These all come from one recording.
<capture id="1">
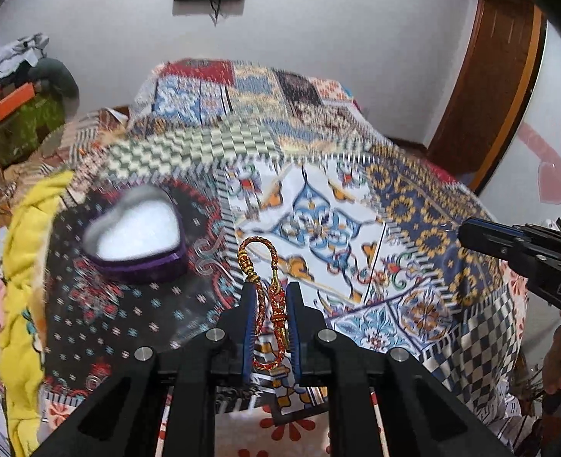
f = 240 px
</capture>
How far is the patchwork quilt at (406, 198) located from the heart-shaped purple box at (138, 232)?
32.4 centimeters
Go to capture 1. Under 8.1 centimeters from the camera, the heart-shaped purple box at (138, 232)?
nope
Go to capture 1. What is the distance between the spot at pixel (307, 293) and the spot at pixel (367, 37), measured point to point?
178.5 centimeters
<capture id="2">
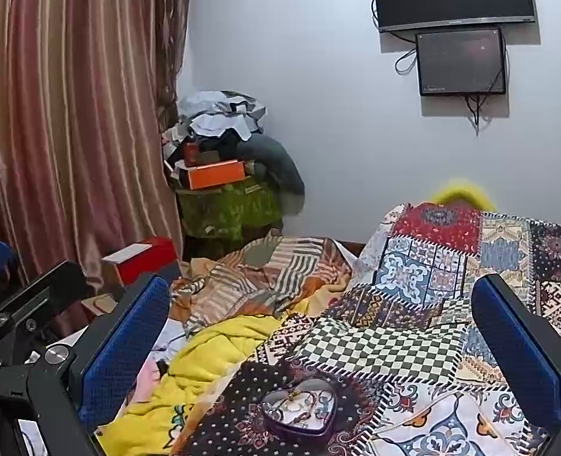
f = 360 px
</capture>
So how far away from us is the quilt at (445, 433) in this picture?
36.9 centimeters
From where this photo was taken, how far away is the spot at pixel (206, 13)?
202.3 centimeters
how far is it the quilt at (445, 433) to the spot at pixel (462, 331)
22.1 centimeters
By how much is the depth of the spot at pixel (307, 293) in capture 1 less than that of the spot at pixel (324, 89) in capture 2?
155.3 centimeters
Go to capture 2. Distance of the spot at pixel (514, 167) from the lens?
135.2 centimeters
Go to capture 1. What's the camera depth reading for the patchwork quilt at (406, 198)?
29.2 centimeters
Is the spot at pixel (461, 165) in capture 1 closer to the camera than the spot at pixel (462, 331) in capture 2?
nope
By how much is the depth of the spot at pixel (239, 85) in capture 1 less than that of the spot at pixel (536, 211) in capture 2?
72.1 centimeters
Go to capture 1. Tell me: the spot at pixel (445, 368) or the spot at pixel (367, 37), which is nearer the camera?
the spot at pixel (445, 368)
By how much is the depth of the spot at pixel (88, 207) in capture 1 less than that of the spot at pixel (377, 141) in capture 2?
149.0 centimeters
